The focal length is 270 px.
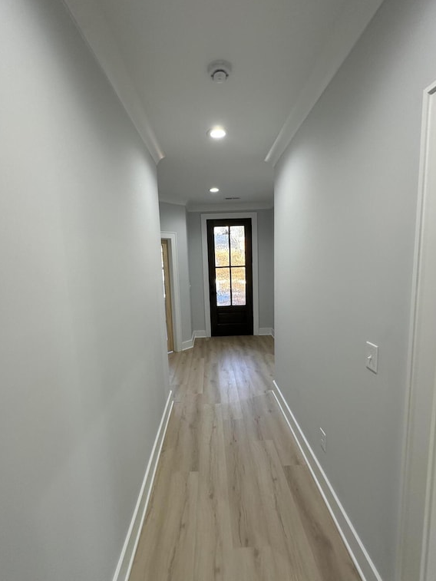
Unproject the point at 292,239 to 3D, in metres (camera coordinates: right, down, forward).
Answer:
(0.61, -0.41, 2.22)

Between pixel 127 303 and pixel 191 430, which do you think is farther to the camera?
pixel 191 430

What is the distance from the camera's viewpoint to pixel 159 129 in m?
2.08

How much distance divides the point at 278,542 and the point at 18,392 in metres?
1.54

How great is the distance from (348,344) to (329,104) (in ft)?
4.21

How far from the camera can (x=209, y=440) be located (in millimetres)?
2270

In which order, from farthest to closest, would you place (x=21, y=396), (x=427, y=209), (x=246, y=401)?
1. (x=246, y=401)
2. (x=427, y=209)
3. (x=21, y=396)

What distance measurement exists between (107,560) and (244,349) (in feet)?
12.1

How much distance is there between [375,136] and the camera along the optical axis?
1.11 m

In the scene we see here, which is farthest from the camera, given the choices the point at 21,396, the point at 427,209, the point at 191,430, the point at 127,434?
the point at 191,430

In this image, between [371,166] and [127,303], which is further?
[127,303]

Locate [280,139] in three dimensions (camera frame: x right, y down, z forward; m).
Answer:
(0.52, -1.26, 2.26)

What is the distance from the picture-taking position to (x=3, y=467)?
0.60 metres

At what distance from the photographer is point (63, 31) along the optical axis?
37.0 inches

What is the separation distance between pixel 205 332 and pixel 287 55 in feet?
14.9

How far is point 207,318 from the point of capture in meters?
5.36

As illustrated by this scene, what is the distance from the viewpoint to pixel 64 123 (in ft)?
3.05

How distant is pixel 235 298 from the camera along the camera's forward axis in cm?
536

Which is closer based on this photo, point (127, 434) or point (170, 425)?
point (127, 434)

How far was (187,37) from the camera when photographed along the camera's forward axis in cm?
125

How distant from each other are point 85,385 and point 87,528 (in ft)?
1.64

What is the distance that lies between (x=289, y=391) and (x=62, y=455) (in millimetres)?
2089

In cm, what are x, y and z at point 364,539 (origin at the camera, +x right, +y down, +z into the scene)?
(68, 115, 124)
